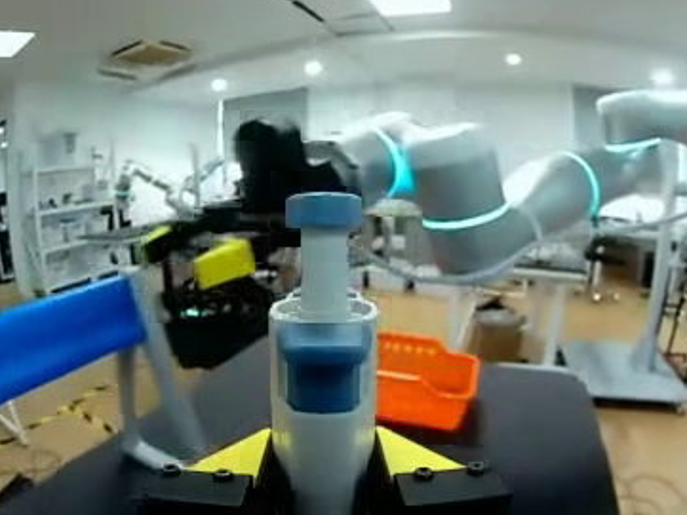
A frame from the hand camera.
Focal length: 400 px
In the actual world, the spot at pixel [103, 61] is how far from the spot at pixel [568, 143], in metres? -> 5.58 m or so.
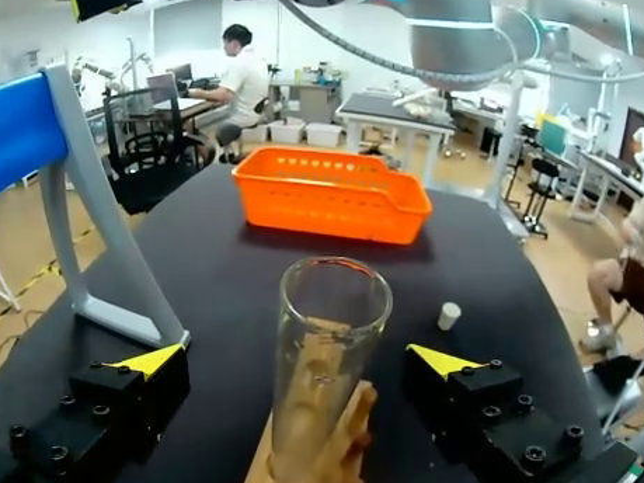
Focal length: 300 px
In the actual world, the spot at pixel [430, 132] is how far from the spot at pixel [459, 122], in metres? -> 3.65 m or so.
